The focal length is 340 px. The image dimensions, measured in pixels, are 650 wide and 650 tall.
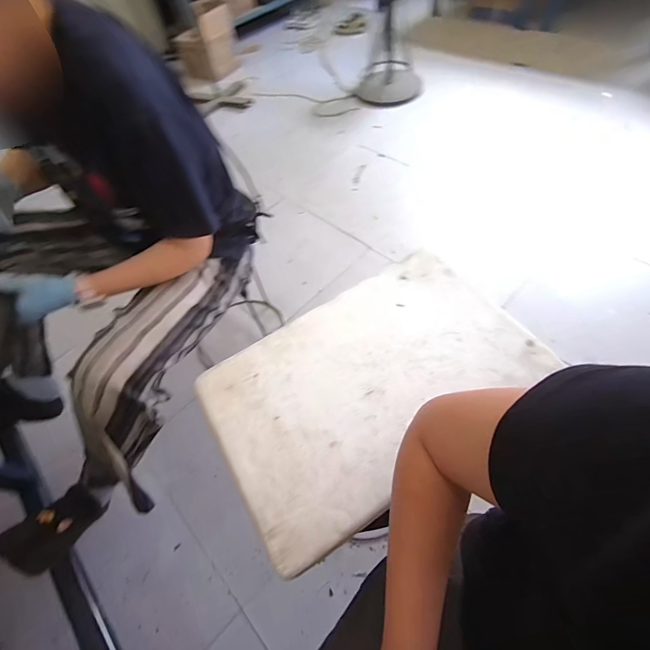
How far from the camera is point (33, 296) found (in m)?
0.571

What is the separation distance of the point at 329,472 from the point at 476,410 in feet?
0.694

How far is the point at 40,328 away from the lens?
964 mm

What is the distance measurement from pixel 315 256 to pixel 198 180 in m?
1.150

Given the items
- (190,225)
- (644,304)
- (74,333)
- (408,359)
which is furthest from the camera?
(644,304)

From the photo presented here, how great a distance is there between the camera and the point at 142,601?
2.996 feet

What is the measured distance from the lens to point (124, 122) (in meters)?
0.496

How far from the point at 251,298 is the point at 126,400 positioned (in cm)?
76.5

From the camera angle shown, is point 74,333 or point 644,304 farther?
point 644,304

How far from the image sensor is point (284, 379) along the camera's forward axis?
49.4 centimetres

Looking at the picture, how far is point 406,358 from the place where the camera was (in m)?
0.492

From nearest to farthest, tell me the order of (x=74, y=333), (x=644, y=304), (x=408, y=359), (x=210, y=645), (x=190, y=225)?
(x=408, y=359), (x=190, y=225), (x=210, y=645), (x=74, y=333), (x=644, y=304)

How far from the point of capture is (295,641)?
842mm

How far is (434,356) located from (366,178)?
5.353ft

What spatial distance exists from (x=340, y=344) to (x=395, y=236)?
1.293 m

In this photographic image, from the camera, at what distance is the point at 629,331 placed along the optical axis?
1.310 m

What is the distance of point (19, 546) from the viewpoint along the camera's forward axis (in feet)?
2.164

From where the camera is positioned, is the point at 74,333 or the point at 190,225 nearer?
the point at 190,225

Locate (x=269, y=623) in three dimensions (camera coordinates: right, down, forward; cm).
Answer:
(-14.3, 76.5, 87.2)

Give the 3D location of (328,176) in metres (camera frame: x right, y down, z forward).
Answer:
(0.020, -0.814, 1.871)

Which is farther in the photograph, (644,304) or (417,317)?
(644,304)

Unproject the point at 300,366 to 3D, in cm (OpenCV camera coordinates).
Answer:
(-3.6, 6.1, 50.1)

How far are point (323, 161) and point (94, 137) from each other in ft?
5.207
